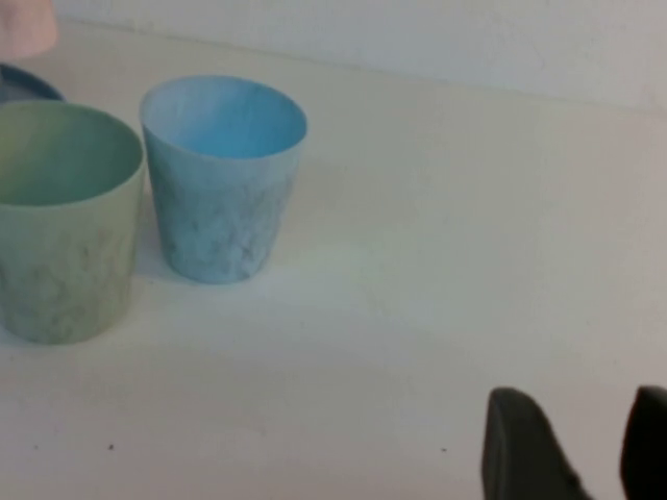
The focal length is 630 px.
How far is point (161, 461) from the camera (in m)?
0.266
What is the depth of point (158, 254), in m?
0.355
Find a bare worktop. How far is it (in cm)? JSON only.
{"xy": [438, 260], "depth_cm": 39.7}
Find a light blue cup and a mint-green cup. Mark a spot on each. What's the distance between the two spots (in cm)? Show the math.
Light blue cup: at (223, 177), depth ≈ 28.9 cm
Mint-green cup: at (64, 219), depth ≈ 24.2 cm
Difference in the image plane ≈ 5.7 cm
Depth difference = 28.9 − 24.2 = 4.7 cm
Total distance = √(difference in the image plane² + depth difference²) = √(5.7² + 4.7²) = 7.4 cm
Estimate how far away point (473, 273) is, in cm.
39.4
